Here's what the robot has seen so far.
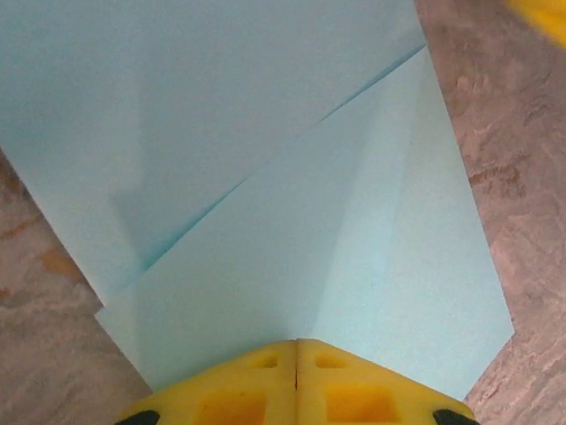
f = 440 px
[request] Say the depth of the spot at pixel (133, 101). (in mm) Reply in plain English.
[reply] 74mm from the camera.
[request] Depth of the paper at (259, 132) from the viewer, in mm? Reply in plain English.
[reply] The depth is 88mm.
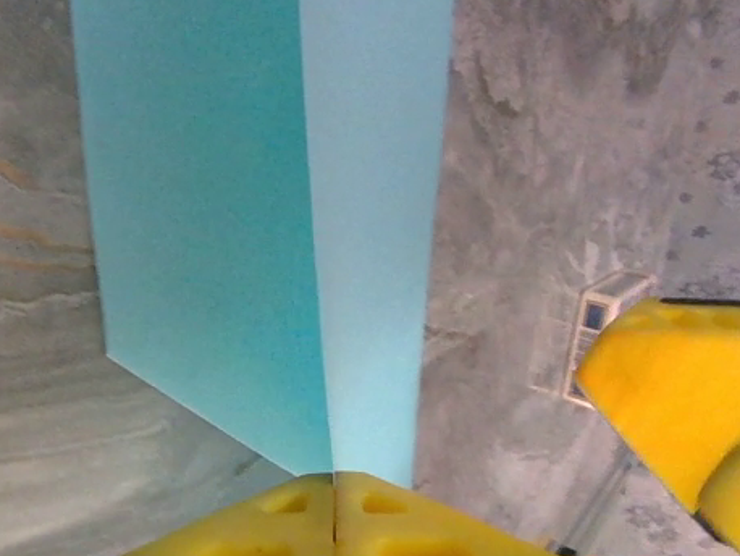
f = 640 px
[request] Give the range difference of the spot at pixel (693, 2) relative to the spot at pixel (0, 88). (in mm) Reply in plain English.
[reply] The spot at pixel (693, 2) is farther by 317mm.
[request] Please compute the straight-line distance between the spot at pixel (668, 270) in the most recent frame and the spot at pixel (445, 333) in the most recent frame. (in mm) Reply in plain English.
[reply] I'd say 469mm.
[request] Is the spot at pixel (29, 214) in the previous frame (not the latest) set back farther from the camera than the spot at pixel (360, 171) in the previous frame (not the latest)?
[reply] no
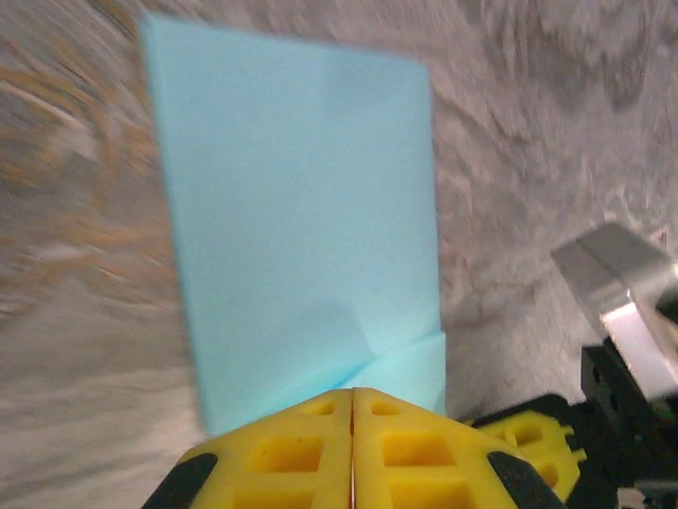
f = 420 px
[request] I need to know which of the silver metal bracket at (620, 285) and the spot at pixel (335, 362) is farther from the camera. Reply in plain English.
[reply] The spot at pixel (335, 362).
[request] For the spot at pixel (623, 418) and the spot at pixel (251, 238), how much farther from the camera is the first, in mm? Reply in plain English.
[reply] 30mm behind.
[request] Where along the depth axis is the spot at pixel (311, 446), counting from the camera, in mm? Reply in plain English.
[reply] 70mm.
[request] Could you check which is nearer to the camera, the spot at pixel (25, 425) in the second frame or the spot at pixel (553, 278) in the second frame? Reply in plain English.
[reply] Looks like the spot at pixel (25, 425) in the second frame.
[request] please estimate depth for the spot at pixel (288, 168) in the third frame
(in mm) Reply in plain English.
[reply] It's 117mm away.
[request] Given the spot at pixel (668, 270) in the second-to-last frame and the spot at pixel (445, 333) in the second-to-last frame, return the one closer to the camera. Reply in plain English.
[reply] the spot at pixel (445, 333) in the second-to-last frame
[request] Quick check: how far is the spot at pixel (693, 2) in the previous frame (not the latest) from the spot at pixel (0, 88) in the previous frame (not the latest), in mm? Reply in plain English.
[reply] Estimated: 422mm.
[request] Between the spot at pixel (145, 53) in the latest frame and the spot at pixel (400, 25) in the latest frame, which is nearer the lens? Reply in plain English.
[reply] The spot at pixel (145, 53) in the latest frame, I think.
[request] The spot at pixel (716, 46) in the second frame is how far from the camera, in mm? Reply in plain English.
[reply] The camera is 548mm from the spot at pixel (716, 46) in the second frame.
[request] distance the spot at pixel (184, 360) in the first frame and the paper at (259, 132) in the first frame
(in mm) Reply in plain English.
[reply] Straight line: 46mm.
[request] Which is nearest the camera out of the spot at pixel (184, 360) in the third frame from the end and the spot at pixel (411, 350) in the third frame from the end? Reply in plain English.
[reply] The spot at pixel (184, 360) in the third frame from the end is the nearer one.
